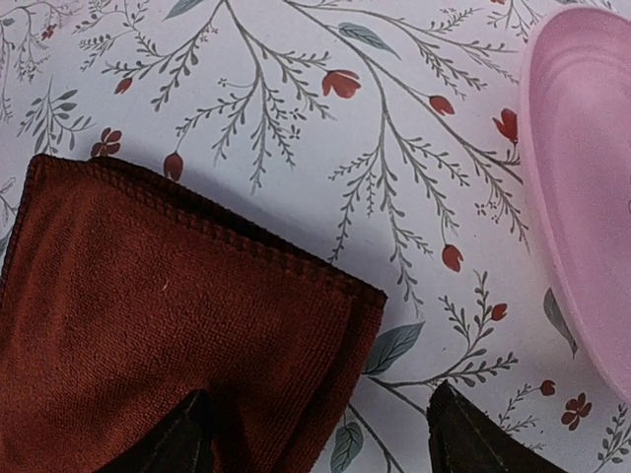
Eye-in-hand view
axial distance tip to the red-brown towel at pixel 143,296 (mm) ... 19
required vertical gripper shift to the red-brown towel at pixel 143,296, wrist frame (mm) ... up 26
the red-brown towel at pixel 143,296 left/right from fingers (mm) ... left 58
